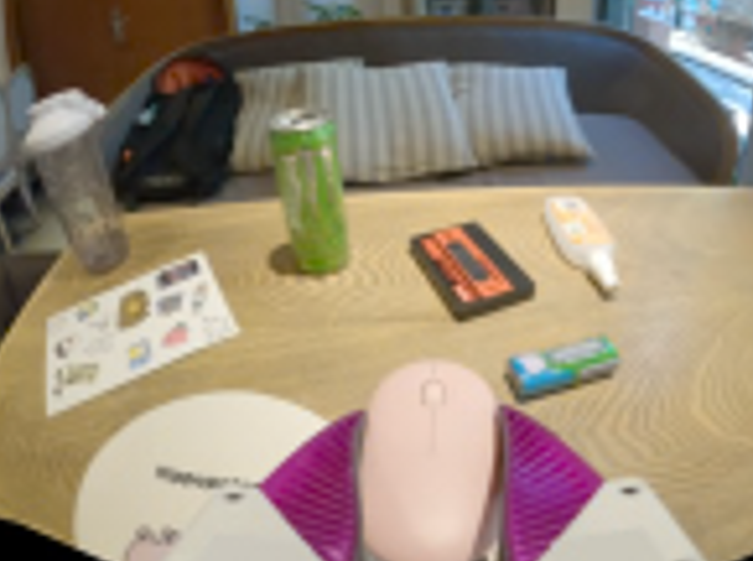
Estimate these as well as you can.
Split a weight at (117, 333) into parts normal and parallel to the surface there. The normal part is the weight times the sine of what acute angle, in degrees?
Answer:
Approximately 89°
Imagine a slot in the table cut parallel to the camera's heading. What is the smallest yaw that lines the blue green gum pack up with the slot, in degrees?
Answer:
Approximately 87°
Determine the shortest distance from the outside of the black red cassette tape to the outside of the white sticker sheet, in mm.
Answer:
Approximately 176 millimeters
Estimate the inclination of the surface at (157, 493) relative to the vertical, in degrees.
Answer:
Approximately 89°
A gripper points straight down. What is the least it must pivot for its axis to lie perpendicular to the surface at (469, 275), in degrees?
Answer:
Approximately 0°
